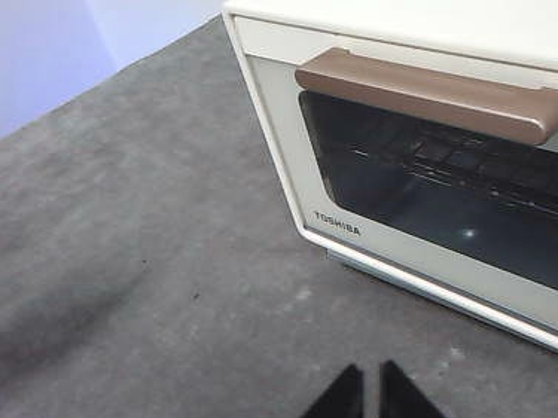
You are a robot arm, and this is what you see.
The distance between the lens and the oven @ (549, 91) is 25.7 cm.
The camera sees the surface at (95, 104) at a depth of 82.5 cm.
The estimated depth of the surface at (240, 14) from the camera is 38.4 cm.
